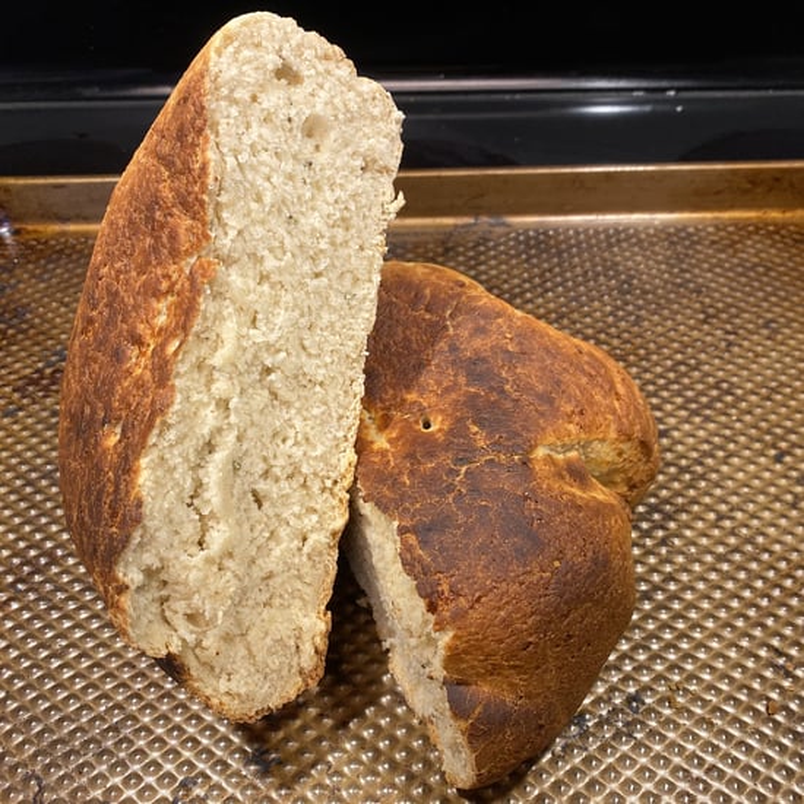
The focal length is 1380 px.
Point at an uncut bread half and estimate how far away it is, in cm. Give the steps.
Location: (230, 364)
Opposite edges: (195, 692), (277, 19)
Size in pixels = √((277 - 195)² + (692 - 19)²) = 678 px
Actual size ≈ 18.5 cm
Depth = focal length × actual size / size in pixels = 1380 × 18.5 / 678 = 37.7 cm
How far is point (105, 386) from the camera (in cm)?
37.1
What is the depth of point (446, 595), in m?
0.370
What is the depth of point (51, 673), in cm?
41.9
